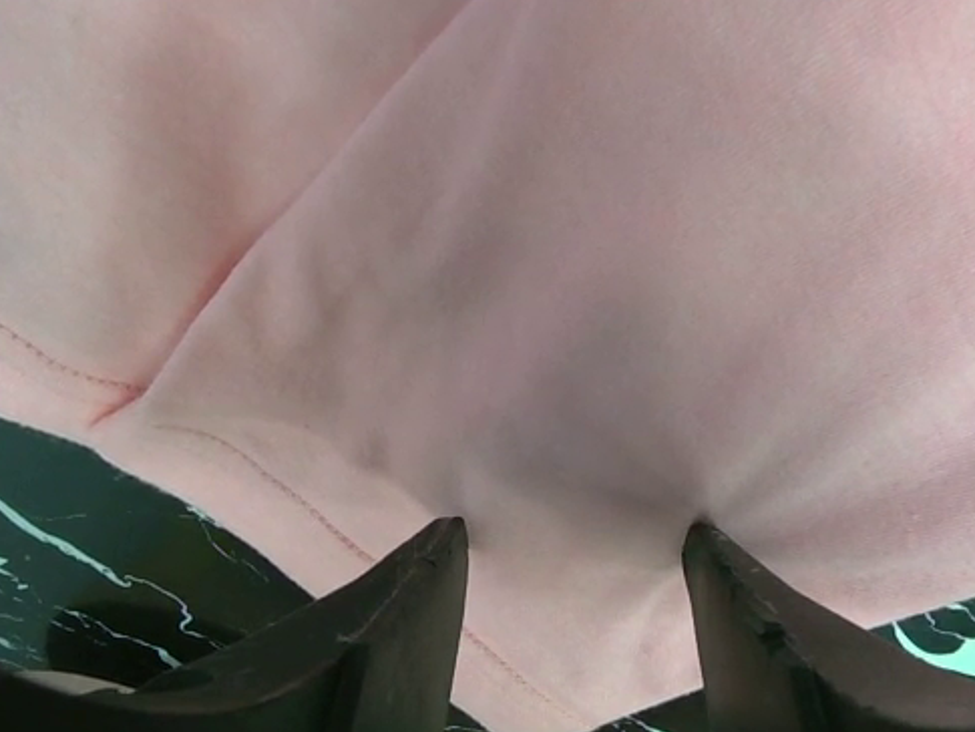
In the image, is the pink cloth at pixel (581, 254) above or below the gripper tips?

Above

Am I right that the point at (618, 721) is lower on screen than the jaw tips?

Yes

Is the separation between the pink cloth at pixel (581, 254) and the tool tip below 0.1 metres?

Yes

